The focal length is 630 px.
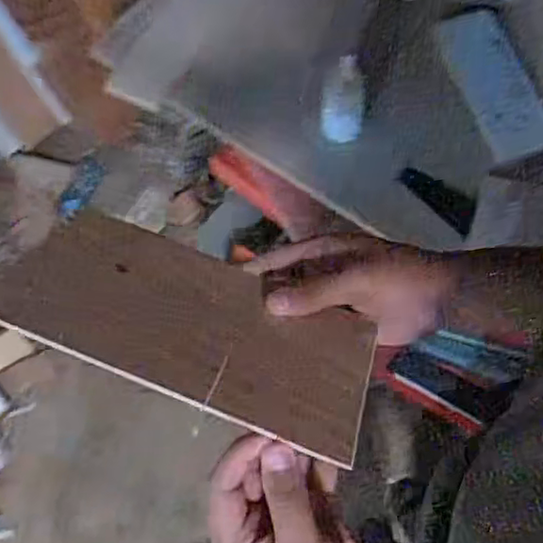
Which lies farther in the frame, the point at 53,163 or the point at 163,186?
the point at 53,163

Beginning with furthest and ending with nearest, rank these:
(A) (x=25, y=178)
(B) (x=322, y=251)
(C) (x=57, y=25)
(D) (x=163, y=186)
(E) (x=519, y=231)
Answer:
(A) (x=25, y=178) → (D) (x=163, y=186) → (C) (x=57, y=25) → (E) (x=519, y=231) → (B) (x=322, y=251)

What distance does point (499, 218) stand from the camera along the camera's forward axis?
0.950m

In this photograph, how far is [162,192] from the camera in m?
1.678

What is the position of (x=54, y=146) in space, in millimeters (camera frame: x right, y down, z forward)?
(-622, -357, 1849)

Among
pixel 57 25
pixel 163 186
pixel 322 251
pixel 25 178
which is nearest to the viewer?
pixel 322 251

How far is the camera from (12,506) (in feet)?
4.842

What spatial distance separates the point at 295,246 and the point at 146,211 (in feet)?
4.419

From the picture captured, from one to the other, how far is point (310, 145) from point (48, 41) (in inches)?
33.00

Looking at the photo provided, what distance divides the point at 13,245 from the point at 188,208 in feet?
1.606

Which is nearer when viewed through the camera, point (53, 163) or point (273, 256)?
point (273, 256)

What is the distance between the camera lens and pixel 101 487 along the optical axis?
1.497 m

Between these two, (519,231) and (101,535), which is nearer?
(519,231)

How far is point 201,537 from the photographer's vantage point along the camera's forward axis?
1.453m

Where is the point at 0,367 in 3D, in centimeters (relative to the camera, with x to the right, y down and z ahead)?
(-70.2, 24.9, 165.0)

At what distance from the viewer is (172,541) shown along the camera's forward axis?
1.462 m

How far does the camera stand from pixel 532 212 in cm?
93.8

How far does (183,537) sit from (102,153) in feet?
3.614

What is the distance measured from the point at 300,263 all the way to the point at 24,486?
132.8cm

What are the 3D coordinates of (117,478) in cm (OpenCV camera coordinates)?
(-37.0, 49.8, 150.5)

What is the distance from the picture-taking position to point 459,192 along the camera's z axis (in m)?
0.946

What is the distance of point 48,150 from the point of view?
184.5 centimetres

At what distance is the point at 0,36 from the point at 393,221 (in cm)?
109.9
